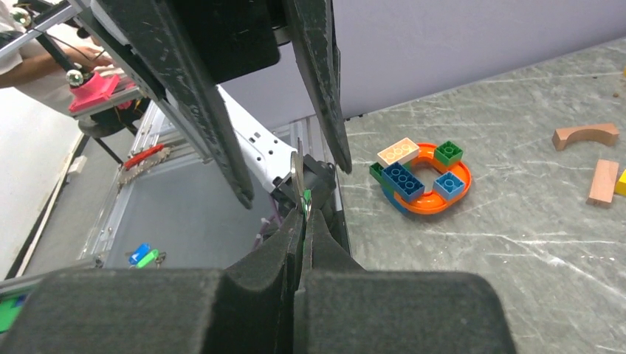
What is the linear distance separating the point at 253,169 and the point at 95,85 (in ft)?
3.36

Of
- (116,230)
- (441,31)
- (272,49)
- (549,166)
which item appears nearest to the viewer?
(272,49)

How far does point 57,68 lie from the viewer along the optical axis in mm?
1067

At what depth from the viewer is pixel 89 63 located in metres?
1.12

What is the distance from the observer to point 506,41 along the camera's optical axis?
2.132 feet

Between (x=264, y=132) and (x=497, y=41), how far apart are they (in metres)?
0.53

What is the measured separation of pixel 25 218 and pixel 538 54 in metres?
2.89

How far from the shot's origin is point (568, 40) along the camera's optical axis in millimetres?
660

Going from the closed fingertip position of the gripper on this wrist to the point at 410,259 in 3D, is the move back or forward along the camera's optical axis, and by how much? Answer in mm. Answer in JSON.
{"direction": "forward", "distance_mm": 323}

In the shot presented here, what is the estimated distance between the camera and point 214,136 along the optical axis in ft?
0.40

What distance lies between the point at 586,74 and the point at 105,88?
1379 millimetres

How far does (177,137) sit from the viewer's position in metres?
0.87

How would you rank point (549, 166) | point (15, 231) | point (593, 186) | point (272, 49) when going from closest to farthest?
point (272, 49) < point (593, 186) < point (549, 166) < point (15, 231)

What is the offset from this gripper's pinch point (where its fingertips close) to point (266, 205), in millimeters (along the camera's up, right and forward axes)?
(-39, -96, 470)

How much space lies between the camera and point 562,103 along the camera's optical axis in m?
0.57

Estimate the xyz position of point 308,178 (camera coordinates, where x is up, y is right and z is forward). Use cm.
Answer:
(-0.5, -1.4, 44.4)

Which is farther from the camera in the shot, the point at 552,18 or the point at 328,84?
the point at 552,18

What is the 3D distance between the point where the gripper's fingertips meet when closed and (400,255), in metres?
0.37

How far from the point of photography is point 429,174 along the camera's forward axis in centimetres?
54.9

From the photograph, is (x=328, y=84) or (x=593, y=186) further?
(x=593, y=186)

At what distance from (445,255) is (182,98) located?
43.8 cm

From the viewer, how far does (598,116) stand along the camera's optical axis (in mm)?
530

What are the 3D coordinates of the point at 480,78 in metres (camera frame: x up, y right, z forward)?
(0.215, 0.358, 0.706)

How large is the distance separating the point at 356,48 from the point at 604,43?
0.53 meters

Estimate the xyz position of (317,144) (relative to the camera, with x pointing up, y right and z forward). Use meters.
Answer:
(0.068, -0.002, 0.691)

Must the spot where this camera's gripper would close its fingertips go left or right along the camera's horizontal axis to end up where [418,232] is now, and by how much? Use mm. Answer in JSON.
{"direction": "right", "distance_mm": 160}

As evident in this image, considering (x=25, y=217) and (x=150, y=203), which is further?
(x=25, y=217)
